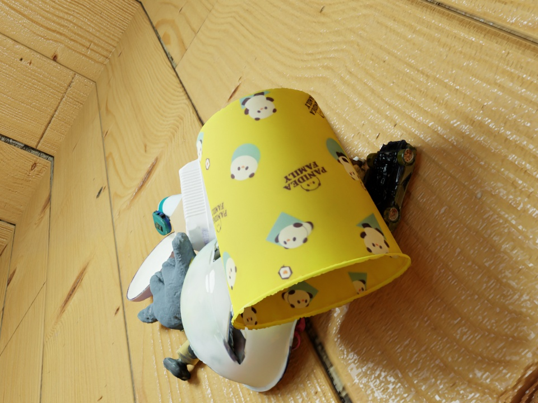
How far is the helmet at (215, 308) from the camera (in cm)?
82.0
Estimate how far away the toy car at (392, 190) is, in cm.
73.3
